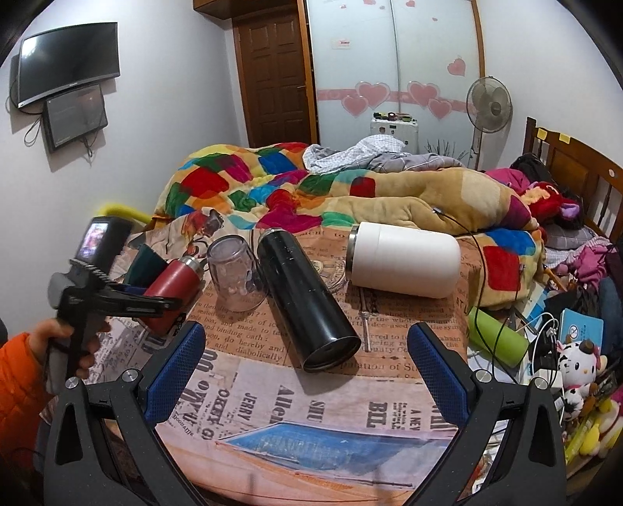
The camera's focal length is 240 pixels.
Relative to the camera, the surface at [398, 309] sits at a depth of 11 in.
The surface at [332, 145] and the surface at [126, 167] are 66 in apart.
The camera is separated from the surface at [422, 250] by 10 in.
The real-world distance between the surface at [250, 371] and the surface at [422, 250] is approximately 9 in.
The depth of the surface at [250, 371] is 10 in.
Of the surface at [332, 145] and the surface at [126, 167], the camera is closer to the surface at [126, 167].
